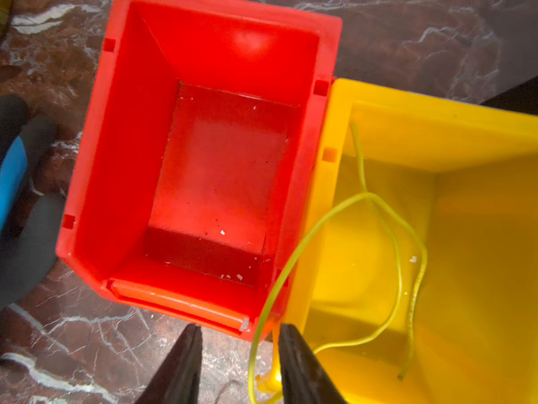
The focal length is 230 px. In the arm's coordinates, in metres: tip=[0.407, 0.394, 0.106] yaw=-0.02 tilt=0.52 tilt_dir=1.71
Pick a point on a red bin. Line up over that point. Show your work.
Red bin: pixel (133, 140)
Spot straight below the gripper: (250, 276)
Offset right in the picture ≈ -0.076 m
Offset up in the picture ≈ 0.092 m
Picture right, in the arm's axes = (cos(yaw), sin(yaw)) = (cos(-0.02), sin(-0.02)) = (1.000, -0.020)
Picture up, in the arm's axes = (-sin(yaw), cos(yaw)) = (0.020, 1.000)
Move = offset right × picture right + offset up × picture up = -0.076 × (1.000, -0.020) + 0.092 × (0.020, 1.000) = (-0.074, 0.094) m
New position = tip + move = (0.407, 0.394) + (-0.074, 0.094) = (0.333, 0.488) m
Length of the move = √((-0.074)² + 0.094²) = 0.120 m
Lined up to begin with (within 0.02 m)? 0.120 ≥ 0.02, so no
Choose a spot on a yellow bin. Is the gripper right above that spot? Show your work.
Yellow bin: pixel (447, 109)
Spot straight below the gripper: (250, 276)
Offset right in the picture ≈ 0.094 m
Offset up in the picture ≈ 0.094 m
Picture right, in the arm's axes = (cos(yaw), sin(yaw)) = (cos(-0.02), sin(-0.02)) = (1.000, -0.020)
Picture up, in the arm's axes = (-sin(yaw), cos(yaw)) = (0.020, 1.000)
Move = offset right × picture right + offset up × picture up = 0.094 × (1.000, -0.020) + 0.094 × (0.020, 1.000) = (0.096, 0.092) m
New position = tip + move = (0.407, 0.394) + (0.096, 0.092) = (0.503, 0.486) m
Length of the move = √(0.096² + 0.092²) = 0.133 m
Lined up (within 0.02 m)? 0.133 ≥ 0.02, so no
